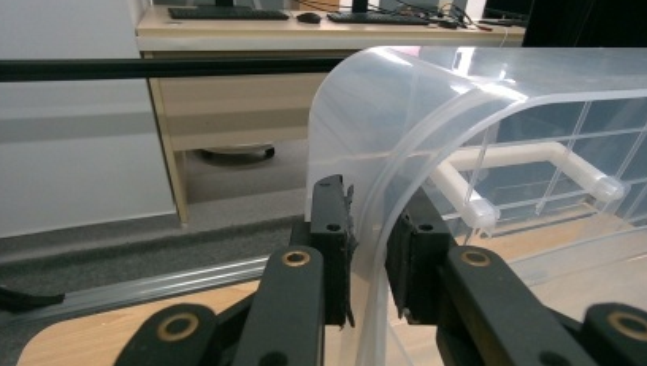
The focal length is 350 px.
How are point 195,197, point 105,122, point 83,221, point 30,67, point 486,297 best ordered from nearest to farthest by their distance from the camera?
point 486,297 < point 30,67 < point 105,122 < point 83,221 < point 195,197

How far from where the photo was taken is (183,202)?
52.74 inches

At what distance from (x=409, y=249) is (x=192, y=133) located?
1.273 meters

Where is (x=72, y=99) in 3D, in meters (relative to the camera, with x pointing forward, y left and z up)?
(1.041, 0.756, 0.253)

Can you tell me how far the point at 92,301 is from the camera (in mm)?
1061

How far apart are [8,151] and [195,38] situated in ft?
2.181

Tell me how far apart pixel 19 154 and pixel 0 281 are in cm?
41.2

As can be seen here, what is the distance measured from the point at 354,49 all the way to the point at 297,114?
31.6 cm

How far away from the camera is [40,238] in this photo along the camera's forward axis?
1.274 metres

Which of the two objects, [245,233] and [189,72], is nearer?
[189,72]

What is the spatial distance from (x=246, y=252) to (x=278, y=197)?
367mm

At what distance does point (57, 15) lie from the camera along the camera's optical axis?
93.7 centimetres

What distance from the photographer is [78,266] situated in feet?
3.852

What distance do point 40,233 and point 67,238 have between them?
0.092 metres

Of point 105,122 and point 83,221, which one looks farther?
point 83,221

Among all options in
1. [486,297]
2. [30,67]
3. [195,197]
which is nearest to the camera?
[486,297]

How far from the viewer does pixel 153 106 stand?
1141 millimetres

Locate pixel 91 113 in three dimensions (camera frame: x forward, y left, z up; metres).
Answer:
(1.076, 0.723, 0.217)

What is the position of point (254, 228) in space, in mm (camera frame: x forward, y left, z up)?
(1391, 277, -186)

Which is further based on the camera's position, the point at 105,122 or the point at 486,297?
the point at 105,122

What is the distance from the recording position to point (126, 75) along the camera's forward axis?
0.784 metres

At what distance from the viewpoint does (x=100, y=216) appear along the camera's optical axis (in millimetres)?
1261

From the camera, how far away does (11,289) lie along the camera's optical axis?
108.5cm
